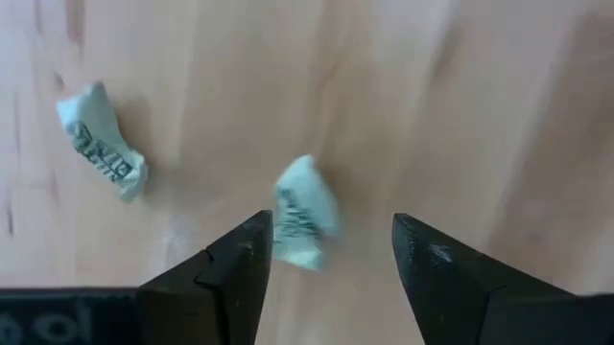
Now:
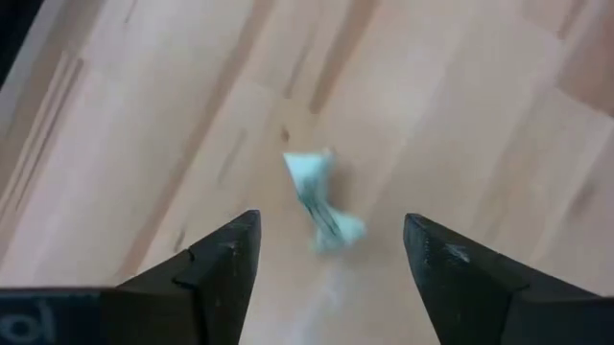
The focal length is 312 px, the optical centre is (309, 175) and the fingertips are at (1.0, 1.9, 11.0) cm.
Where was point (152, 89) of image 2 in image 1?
out of view
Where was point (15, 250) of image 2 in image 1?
out of view
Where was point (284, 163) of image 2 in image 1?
[57, 114]
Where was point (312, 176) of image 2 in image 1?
[73, 120]
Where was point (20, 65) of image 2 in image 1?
out of view
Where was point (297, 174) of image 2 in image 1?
[65, 123]
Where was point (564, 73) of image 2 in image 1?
out of view
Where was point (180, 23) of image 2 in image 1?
out of view
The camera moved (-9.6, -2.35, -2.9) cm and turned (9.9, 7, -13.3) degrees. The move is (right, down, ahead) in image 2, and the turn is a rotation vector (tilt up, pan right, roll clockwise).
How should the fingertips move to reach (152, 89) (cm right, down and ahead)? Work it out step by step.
Match in image 1: out of view, so can't triangulate
Depth ≈ 14.6 cm
Right of the camera = (x − centre x) × depth ÷ focal length = (152 − 309) × 14.6 ÷ 312 = -7.3 cm
Down from the camera = (y − centre y) × depth ÷ focal length = (89 − 175) × 14.6 ÷ 312 = -4.0 cm
From the fingertips = (right, down, depth) − fingertips = (-7.3, -4.0, 14.6) − (1.0, 1.9, 11.0) = (-8.3, -5.9, 3.6) cm
If I closed now, would that point be between the fingertips? no
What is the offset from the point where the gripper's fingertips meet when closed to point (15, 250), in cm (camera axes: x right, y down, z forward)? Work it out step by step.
Match in image 1: out of view, so can't triangulate
Depth ≈ 14.9 cm
Right of the camera ≈ -14.2 cm
Down from the camera ≈ 3.6 cm
From the fingertips = (right, down, depth) − fingertips = (-14.2, 3.6, 14.9) − (1.0, 1.9, 11.0) = (-15.2, 1.7, 3.9) cm
If I closed now, would that point be between the fingertips? no
